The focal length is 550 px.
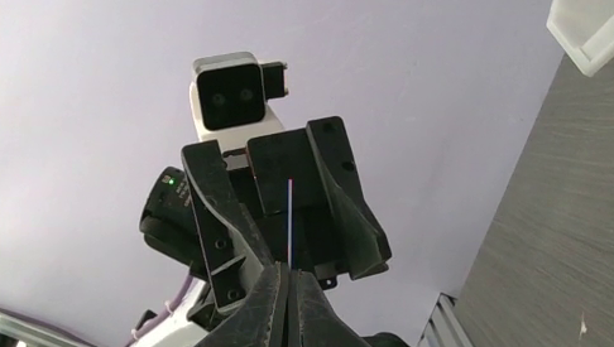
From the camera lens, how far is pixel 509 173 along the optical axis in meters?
0.801

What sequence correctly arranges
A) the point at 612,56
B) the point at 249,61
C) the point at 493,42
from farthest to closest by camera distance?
the point at 493,42, the point at 612,56, the point at 249,61

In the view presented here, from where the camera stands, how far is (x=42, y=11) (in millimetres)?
818

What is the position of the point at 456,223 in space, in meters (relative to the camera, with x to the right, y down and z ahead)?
(0.222, 0.076, 0.813)

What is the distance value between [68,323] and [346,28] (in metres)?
0.638

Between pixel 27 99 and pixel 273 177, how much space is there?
66.1 centimetres

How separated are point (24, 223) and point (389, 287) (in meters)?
0.585

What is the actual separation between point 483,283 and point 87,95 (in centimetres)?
62.5

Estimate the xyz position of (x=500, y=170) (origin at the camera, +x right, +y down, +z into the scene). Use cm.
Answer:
(28.1, -0.2, 79.9)

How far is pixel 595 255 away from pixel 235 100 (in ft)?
1.068

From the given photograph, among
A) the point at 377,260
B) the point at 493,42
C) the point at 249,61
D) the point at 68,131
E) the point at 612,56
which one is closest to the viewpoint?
the point at 377,260

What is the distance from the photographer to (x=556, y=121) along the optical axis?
0.652 meters

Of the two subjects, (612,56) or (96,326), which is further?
(96,326)

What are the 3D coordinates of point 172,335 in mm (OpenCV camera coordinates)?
(-125, 150, 494)

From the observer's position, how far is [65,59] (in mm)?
823

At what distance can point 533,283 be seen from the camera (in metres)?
0.542

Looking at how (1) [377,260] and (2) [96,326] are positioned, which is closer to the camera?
(1) [377,260]

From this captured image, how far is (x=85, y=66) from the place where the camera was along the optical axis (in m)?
0.822

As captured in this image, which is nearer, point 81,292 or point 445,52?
point 445,52

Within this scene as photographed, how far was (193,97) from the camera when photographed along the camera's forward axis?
34.9 centimetres

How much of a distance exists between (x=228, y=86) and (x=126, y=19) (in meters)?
0.543

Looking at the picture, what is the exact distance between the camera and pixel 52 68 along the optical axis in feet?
2.709

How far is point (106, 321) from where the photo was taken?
0.863m
